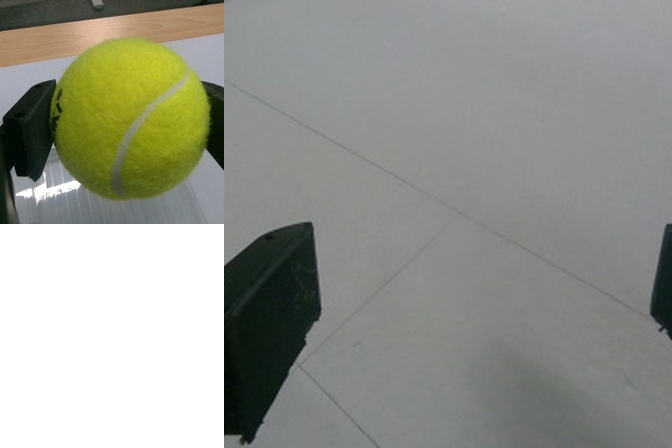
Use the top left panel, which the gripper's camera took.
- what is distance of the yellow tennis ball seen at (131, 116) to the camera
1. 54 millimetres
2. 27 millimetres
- 1. 54 millimetres
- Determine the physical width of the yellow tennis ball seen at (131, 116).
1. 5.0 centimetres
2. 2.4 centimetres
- 1. 5.0 centimetres
